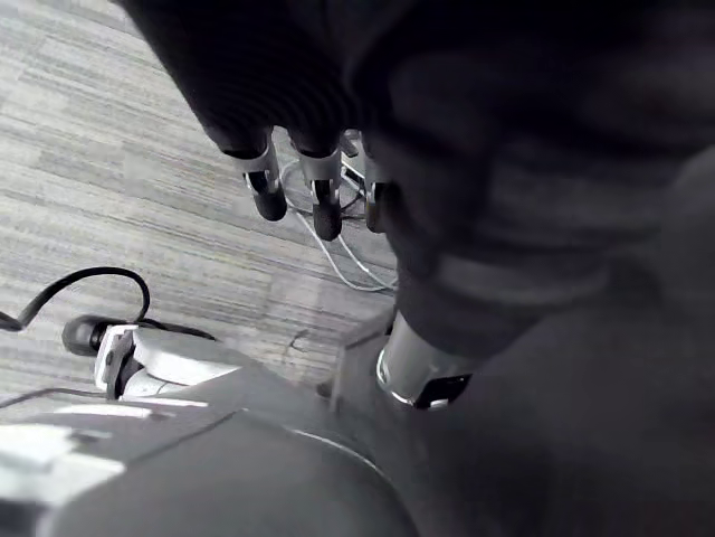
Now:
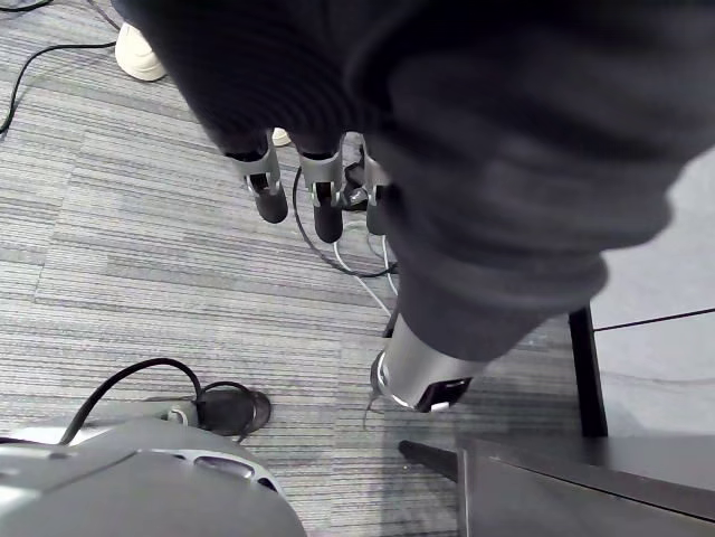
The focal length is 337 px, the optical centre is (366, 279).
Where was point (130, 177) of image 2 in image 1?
[80, 83]
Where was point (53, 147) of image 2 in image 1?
[12, 46]
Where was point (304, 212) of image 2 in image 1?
hidden
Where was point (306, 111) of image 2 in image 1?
on the gripper
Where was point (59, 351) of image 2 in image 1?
out of view
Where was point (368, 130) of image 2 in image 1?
on the gripper
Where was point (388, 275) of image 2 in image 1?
hidden
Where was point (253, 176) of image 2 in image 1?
on the gripper
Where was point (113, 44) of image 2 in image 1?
out of view
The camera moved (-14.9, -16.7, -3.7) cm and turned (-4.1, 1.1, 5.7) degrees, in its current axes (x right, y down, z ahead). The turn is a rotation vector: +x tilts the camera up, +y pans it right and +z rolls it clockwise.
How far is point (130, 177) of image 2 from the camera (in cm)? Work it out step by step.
In image 1: (80, 83)
Lens distortion: small
With the camera's turn undone = (80, 83) rotated by (4.1, -1.1, -5.7) degrees = (35, 78)
Parallax in y = 78 − 177 = -99 px
Pixels from centre = 78 − 279 = -201 px
Depth = (focal length × move down − pixels from centre × move ahead) / parallax = (337 × (-16.7) − (-201) × (-3.7)) / (-99) = (-5627.9 − 743.7) / (-99) = -6371.6 / (-99) = 64.4 cm
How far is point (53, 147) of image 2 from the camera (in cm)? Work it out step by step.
In image 1: (12, 46)
Lens distortion: too large to triangulate
Estimated depth ≈ 60.6 cm
